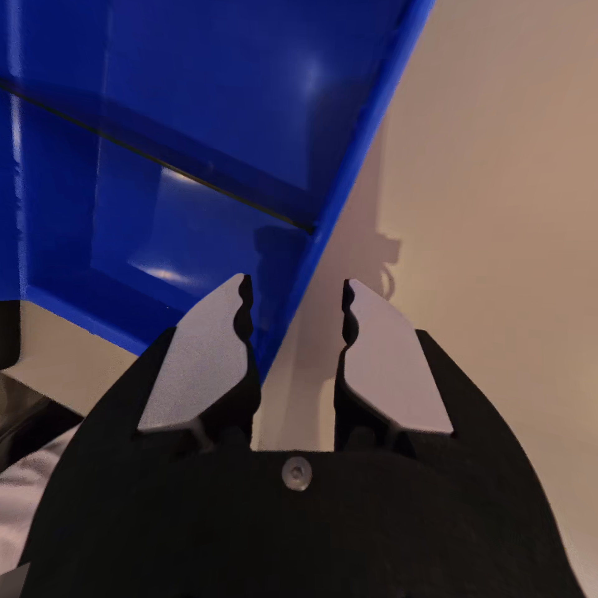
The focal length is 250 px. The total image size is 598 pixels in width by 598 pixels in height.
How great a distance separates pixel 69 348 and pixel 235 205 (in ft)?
0.868

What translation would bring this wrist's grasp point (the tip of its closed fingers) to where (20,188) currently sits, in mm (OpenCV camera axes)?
(-186, -64, 25)

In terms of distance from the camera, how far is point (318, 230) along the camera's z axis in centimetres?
9.4

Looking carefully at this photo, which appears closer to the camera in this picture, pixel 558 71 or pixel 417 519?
pixel 417 519

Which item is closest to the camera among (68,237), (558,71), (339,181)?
(339,181)

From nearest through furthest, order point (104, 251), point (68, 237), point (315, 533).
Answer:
point (315, 533)
point (68, 237)
point (104, 251)

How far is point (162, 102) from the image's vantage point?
18.0cm

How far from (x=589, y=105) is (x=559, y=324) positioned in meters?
0.131

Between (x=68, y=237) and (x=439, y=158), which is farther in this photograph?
(x=68, y=237)

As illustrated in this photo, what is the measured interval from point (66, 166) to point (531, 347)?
1.204 ft

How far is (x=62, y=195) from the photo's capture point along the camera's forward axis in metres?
0.191

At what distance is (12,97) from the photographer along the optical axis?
0.146 metres

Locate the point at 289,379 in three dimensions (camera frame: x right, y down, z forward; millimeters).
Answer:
(-9, 77, 238)

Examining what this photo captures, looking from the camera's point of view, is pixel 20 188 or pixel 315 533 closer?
pixel 315 533

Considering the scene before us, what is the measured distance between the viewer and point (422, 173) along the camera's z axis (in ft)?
0.536

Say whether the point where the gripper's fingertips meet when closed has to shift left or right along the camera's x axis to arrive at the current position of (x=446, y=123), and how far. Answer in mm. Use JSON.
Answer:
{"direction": "right", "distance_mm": 90}

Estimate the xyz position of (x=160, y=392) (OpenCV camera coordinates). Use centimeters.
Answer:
(-3.7, 2.5, 6.7)

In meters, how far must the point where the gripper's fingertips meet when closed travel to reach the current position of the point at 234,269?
0.088

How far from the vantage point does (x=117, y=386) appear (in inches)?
2.69

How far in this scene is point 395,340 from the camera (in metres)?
0.086

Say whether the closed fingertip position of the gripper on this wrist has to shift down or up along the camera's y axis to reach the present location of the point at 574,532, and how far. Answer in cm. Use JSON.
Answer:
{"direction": "down", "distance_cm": 22.2}

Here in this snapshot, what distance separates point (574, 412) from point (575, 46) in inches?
9.34

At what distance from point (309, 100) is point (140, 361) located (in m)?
0.179

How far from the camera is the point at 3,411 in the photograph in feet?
5.240

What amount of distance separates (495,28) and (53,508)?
0.255 m

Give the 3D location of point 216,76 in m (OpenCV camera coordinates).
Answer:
(-0.055, -0.149, 0.168)

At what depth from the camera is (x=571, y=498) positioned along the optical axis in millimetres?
217
